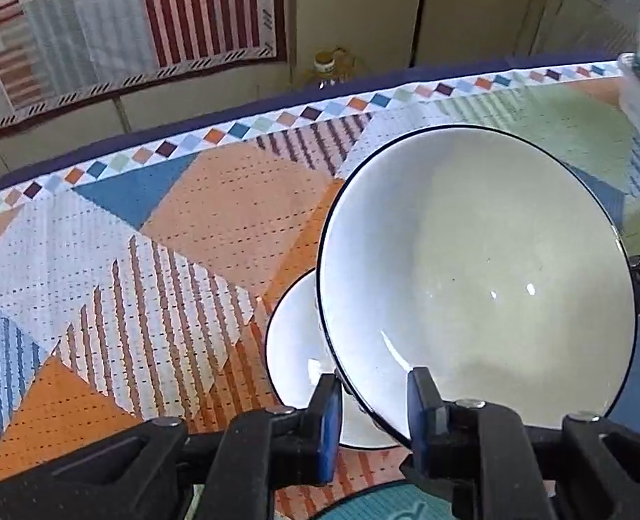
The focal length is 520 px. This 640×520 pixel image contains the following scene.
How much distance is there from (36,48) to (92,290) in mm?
913

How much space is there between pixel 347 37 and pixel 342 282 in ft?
4.003

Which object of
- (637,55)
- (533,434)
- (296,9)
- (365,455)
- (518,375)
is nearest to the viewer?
(533,434)

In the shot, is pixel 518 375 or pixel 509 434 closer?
pixel 509 434

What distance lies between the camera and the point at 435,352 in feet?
0.570

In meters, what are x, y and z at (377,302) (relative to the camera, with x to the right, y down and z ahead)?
(0.018, 0.014, 0.167)

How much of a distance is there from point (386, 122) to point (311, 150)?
77 mm

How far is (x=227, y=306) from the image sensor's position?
0.373 m

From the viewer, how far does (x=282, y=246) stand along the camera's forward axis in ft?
1.307

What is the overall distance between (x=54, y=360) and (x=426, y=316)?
300 millimetres

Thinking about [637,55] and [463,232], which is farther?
[637,55]

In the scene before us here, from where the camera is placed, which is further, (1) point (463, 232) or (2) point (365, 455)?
(2) point (365, 455)

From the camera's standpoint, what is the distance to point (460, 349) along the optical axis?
6.92 inches

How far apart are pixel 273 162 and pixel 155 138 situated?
0.121m

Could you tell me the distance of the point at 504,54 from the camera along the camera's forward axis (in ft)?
4.578

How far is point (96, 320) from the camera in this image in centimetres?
36.8

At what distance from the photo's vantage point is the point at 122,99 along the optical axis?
118.0 centimetres

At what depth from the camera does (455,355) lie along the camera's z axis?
6.89 inches

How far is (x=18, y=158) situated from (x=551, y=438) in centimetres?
143.6

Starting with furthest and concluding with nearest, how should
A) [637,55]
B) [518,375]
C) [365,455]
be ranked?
[637,55] > [365,455] > [518,375]

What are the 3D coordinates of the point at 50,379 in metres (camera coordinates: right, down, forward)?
(-0.201, 0.087, 0.343)

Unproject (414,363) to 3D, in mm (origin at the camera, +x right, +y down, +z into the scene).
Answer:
(31, 34, 169)

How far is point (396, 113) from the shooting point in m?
0.473
